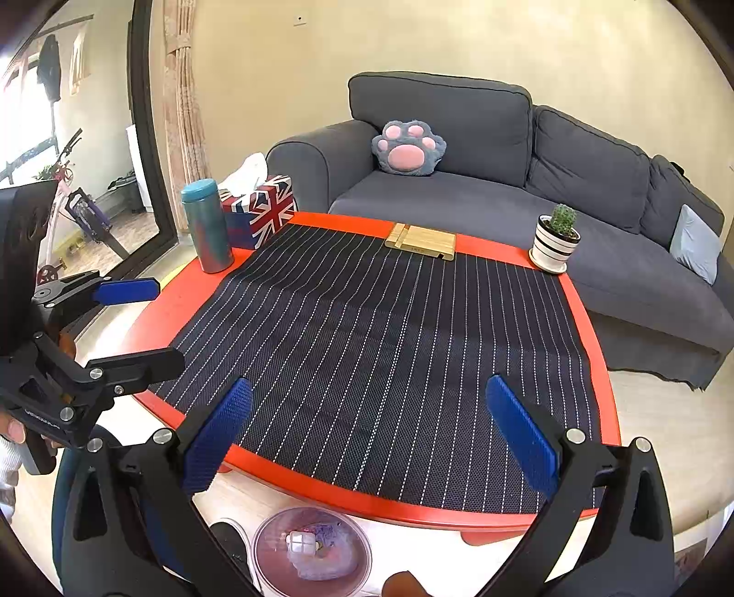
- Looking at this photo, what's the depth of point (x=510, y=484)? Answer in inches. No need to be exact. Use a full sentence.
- The distance from the camera to point (x=510, y=484) is 8 in.
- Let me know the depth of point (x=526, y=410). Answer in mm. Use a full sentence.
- Point (x=526, y=410) has a depth from the camera of 78 mm.
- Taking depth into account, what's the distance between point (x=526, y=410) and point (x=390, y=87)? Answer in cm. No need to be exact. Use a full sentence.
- The distance from point (x=526, y=410) to point (x=390, y=87) is 123 cm.
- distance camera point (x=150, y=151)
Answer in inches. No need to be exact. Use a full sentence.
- The range from the camera to point (x=150, y=151) is 41 in.
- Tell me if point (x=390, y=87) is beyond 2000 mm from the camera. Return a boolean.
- False
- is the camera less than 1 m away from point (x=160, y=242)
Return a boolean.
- False
